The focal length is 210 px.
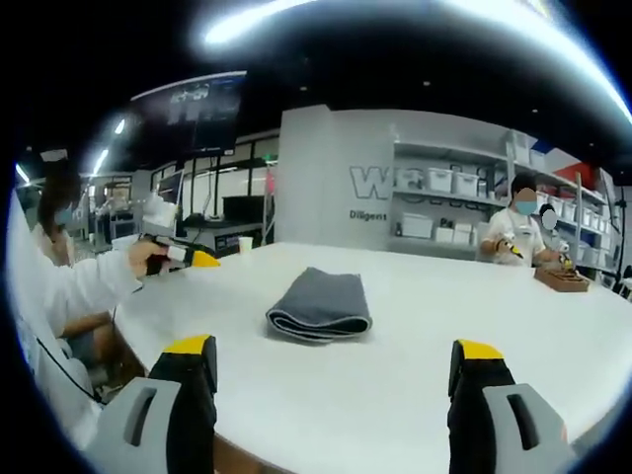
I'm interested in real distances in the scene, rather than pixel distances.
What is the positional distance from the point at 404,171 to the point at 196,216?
109.62 inches

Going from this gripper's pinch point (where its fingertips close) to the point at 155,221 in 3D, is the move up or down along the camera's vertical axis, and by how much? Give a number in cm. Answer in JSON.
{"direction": "up", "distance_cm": 9.9}

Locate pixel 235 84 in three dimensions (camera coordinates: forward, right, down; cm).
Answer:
(53.5, -33.0, -58.6)

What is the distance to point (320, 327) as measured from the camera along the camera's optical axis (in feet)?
1.23

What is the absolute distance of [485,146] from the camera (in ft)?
7.03

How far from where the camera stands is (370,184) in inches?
109.23

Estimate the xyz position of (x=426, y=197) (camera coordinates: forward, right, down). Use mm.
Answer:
(2564, 1354, -665)

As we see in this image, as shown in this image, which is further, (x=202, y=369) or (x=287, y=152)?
(x=287, y=152)

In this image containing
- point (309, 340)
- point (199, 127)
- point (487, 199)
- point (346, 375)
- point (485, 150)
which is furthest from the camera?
point (485, 150)

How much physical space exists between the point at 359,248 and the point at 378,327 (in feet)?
8.45

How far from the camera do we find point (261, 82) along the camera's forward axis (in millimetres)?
2199

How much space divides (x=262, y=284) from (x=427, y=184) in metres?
2.08

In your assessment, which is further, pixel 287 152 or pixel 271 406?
pixel 287 152

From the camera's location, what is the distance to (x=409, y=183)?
82.97 inches

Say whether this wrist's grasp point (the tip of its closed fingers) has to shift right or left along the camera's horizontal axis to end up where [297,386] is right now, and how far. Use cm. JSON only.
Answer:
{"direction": "left", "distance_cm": 5.2}

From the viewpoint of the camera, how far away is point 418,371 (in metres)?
0.27

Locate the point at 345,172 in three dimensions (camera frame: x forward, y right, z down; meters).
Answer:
(2.842, 0.266, -1.047)

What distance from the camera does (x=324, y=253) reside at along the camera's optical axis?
112.9cm

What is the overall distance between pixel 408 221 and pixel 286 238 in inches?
67.83

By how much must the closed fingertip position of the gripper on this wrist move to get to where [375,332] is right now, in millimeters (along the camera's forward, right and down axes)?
(271, 91, 123)

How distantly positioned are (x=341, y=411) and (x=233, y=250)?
8.659 ft

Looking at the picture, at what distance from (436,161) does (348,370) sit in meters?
2.93

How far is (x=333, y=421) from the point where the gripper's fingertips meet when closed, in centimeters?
16.8

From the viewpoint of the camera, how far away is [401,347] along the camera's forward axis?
343 mm

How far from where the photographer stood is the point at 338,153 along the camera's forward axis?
2.82 meters

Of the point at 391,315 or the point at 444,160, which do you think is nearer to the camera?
the point at 391,315

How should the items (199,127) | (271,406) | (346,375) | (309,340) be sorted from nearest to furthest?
1. (271,406)
2. (346,375)
3. (309,340)
4. (199,127)
